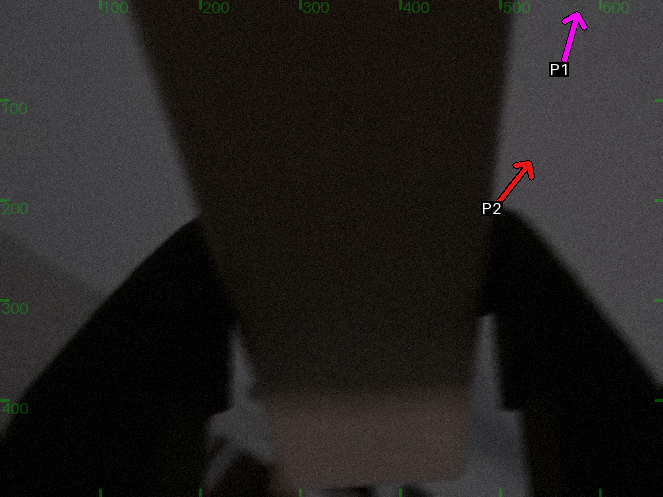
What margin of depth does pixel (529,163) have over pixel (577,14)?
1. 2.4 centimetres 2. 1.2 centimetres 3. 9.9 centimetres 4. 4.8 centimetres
4. 4.8 centimetres
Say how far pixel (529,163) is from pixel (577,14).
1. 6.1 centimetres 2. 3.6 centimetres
1. 6.1 centimetres
